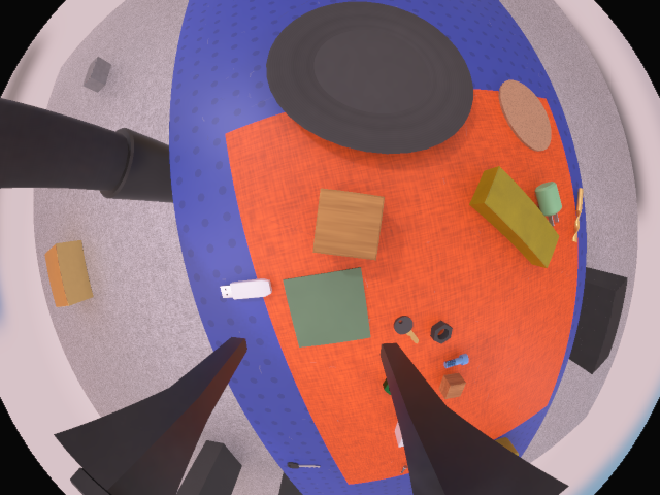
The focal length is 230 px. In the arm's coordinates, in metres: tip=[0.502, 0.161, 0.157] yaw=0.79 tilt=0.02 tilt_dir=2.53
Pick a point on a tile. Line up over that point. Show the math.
Tile: pixel (328, 307)
Where the gripper would land: (323, 288)
Gap right in the image ≈ 0.004 m
Gap up in the image ≈ -0.018 m
Image right, in the arm's axes = (cos(yaw), sin(yaw)) = (cos(0.79), sin(0.79)) = (0.704, 0.710)
Image up, in the arm's axes = (-sin(yaw), cos(yaw)) = (-0.710, 0.704)
Move = gap right × image right + gap up × image up = 0.004 × (0.704, 0.710) + (-0.018) × (-0.710, 0.704) = (0.016, -0.010) m
New position = tip + move = (0.502, 0.161) + (0.016, -0.010) = (0.518, 0.151) m
Distance to move = √(0.016² + (-0.010)²) = 0.019 m
Lined up before the move (within 0.02 m)? 0.019 < 0.02, so yes
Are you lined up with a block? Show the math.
Block: pixel (349, 224)
Where the gripper would land: (323, 288)
Gap right in the image ≈ 0.019 m
Gap up in the image ≈ 0.055 m
Image right, in the arm's axes = (cos(yaw), sin(yaw)) = (cos(0.79), sin(0.79)) = (0.704, 0.710)
Image up, in the arm's axes = (-sin(yaw), cos(yaw)) = (-0.710, 0.704)
Move = gap right × image right + gap up × image up = 0.019 × (0.704, 0.710) + 0.055 × (-0.710, 0.704) = (-0.026, 0.052) m
New position = tip + move = (0.502, 0.161) + (-0.026, 0.052) = (0.476, 0.213) m
Distance to move = √((-0.026)² + 0.052²) = 0.058 m
Lined up (within 0.02 m)? 0.058 ≥ 0.02, so no
